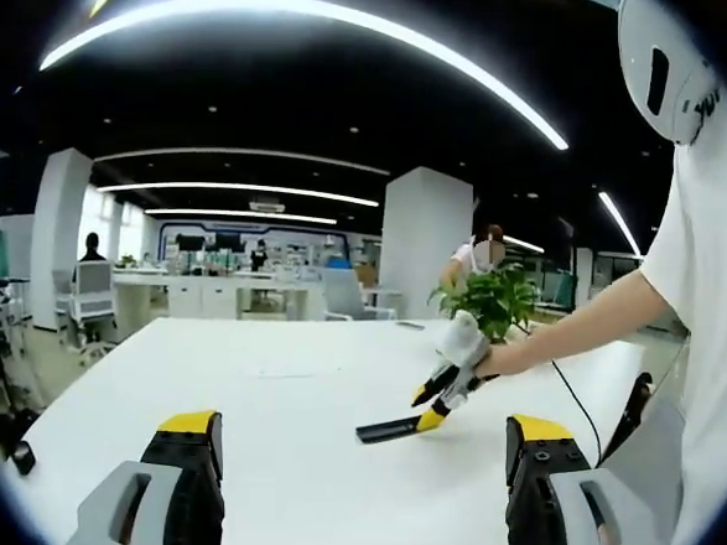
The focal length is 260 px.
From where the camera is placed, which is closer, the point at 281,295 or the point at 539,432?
the point at 539,432

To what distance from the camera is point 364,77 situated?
1647 mm

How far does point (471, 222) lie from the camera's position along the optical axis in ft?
10.560

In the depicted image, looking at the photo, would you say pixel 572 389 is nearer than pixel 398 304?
Yes

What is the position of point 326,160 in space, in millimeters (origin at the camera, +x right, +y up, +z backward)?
(-475, 1435, -3116)

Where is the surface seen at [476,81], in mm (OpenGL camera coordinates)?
(874, 1528, -1519)

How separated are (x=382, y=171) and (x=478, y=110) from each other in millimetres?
1699

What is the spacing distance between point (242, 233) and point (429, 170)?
3.353 meters

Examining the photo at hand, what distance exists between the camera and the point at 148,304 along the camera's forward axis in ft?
8.054

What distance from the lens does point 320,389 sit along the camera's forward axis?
1.759 ft

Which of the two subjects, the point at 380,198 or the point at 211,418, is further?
the point at 380,198

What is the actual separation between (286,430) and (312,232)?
443.7cm

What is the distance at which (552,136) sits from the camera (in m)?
1.752

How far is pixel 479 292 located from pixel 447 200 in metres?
2.628

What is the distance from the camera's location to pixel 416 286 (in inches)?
117.94

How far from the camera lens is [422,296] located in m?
2.946

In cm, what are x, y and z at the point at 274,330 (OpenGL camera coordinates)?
(-35.2, -22.4, -97.5)

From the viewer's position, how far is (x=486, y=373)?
34.1 centimetres

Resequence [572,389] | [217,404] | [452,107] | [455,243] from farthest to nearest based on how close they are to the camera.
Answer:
[455,243] > [452,107] > [572,389] > [217,404]

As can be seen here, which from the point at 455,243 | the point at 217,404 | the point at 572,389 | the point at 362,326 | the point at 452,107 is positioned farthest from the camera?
the point at 455,243

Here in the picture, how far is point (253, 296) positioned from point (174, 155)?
2.720m

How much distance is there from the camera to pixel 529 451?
0.063m

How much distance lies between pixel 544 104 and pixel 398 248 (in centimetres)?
243.4
